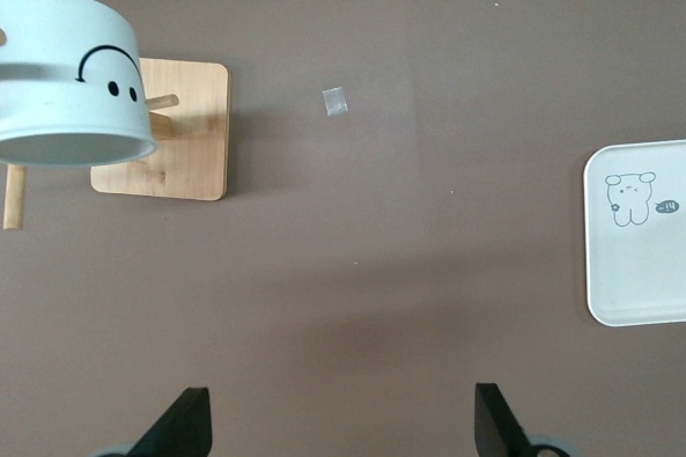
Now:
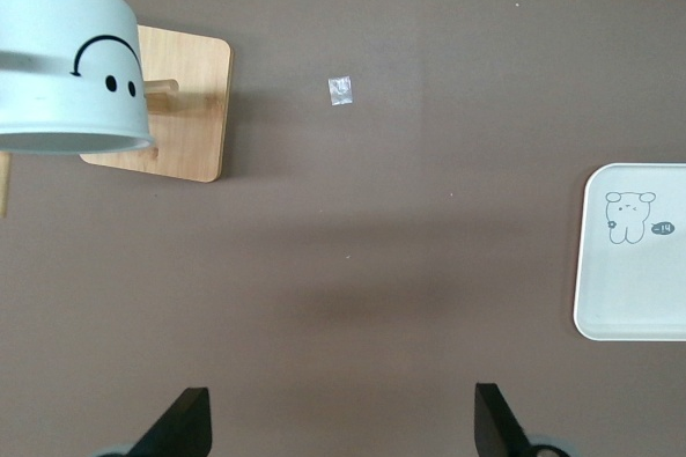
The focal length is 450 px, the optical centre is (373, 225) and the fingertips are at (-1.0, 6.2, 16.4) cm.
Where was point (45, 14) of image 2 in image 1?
[51, 28]
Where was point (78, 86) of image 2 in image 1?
[83, 90]
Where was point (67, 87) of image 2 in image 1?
[73, 92]
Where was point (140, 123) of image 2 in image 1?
[142, 126]
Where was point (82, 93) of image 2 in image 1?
[87, 97]
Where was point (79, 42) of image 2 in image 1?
[82, 51]
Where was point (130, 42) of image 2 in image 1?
[129, 52]
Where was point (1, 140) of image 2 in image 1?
[15, 145]
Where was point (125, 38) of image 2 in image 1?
[125, 49]
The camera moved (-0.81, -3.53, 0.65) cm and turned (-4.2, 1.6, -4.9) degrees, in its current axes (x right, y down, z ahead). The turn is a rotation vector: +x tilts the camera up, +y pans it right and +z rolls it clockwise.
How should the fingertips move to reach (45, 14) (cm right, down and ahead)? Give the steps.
In image 1: (51, 28)
Lens distortion: small
Corrected for the turn = (51, 28) rotated by (4.2, -1.6, 4.9) degrees = (39, -47)
Parallax in y = -47 − 14 = -61 px
Pixels from centre = -47 − 225 = -272 px
Depth = (focal length × move down − pixels from centre × move ahead) / parallax = (450 × (-3.53) − (-272) × 0.65) / (-61) = (-1588.5 − (-176.8)) / (-61) = -1411.7 / (-61) = 23.1 cm
Right of the camera ≈ -17.0 cm
Down from the camera ≈ -11.0 cm
Offset = (right, down, depth) − fingertips = (-17.0, -11.0, 23.1) − (-1.0, 6.2, 16.4) = (-16.0, -17.2, 6.7) cm
If I closed now, would that point be between the fingertips? no
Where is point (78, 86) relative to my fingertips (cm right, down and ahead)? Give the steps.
In image 1: (83, 90)
Lens distortion: small
Corrected for the turn = (83, 90) rotated by (4.2, -1.6, 4.9) degrees = (71, 24)
Parallax in y = 24 − 86 = -62 px
Pixels from centre = 24 − 225 = -201 px
Depth = (focal length × move down − pixels from centre × move ahead) / parallax = (450 × (-3.53) − (-201) × 0.65) / (-62) = (-1588.5 − (-130.65)) / (-62) = -1457.85 / (-62) = 23.5 cm
Right of the camera ≈ -15.7 cm
Down from the camera ≈ -7.4 cm
Offset = (right, down, depth) − fingertips = (-15.7, -7.4, 23.5) − (-1.0, 6.2, 16.4) = (-14.7, -13.6, 7.1) cm
If I closed now, would that point be between the fingertips? no
